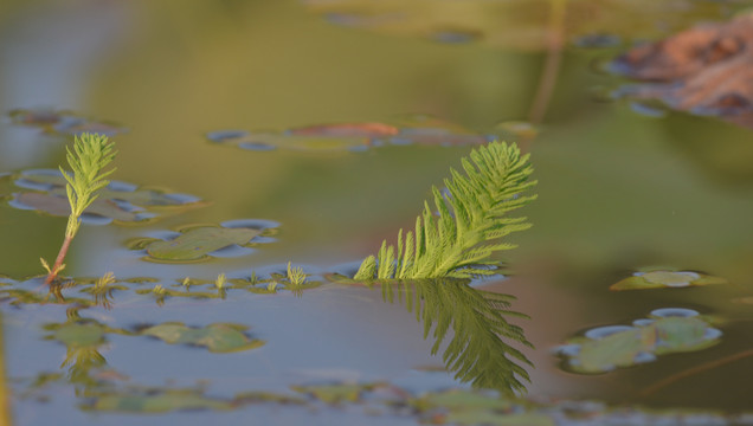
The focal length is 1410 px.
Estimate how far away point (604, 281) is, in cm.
94.1
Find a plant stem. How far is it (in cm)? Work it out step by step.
Location: (58, 260)
Endpoints: (47, 284), (70, 237)
Apparent size = √((70 - 47)² + (284 - 237)²) = 52 px
Physical size ≈ 3.2 cm
Depth = focal length · physical size / apparent size = 1410 · 3.2 / 52 = 86.8 cm
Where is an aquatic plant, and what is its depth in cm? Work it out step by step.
Location: (461, 221)
Endpoints: (354, 278), (527, 162)
Apparent size = √((527 - 354)² + (278 - 162)²) = 208 px
Physical size ≈ 13.1 cm
Depth = focal length · physical size / apparent size = 1410 · 13.1 / 208 = 88.8 cm
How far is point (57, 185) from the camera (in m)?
1.082
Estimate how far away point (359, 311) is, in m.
0.867
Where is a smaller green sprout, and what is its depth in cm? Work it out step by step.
Location: (82, 186)
Endpoints: (51, 283), (98, 135)
Apparent size = √((98 - 51)² + (283 - 135)²) = 155 px
Physical size ≈ 9.5 cm
Depth = focal length · physical size / apparent size = 1410 · 9.5 / 155 = 86.4 cm
